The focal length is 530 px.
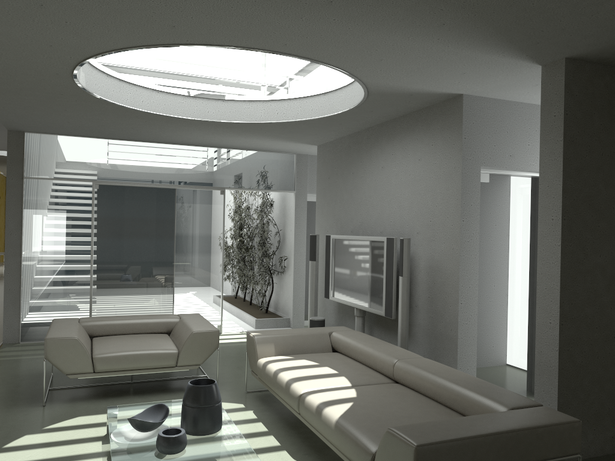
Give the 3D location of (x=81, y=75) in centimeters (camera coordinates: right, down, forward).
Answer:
(-189, -129, 445)

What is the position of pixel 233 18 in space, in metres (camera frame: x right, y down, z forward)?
(-0.42, -1.20, 3.01)

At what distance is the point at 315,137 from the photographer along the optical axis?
678cm

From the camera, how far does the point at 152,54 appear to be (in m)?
4.51

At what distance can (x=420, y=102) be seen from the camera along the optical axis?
482 cm

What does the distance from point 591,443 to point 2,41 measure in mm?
4770

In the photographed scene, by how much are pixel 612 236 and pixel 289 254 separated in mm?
5271

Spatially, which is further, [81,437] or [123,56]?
[123,56]

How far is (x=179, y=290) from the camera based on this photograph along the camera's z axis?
7.50 metres

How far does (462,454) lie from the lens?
244 centimetres

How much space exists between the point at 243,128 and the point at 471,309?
3338mm

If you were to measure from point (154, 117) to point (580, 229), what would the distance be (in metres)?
4.30

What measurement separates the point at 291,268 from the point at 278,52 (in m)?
5.05

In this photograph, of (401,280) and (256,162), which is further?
(256,162)

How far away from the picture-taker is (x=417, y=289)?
16.7 feet

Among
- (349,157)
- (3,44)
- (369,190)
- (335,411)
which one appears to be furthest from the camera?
(349,157)

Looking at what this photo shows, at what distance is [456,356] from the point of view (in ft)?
14.8

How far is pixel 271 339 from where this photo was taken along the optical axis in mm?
4739

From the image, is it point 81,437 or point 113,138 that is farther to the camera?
point 113,138

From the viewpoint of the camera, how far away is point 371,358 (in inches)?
166

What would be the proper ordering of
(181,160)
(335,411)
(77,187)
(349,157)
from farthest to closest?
(181,160)
(77,187)
(349,157)
(335,411)

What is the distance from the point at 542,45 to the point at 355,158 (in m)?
3.16

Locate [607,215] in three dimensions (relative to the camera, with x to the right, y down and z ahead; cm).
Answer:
(208, -10, 369)
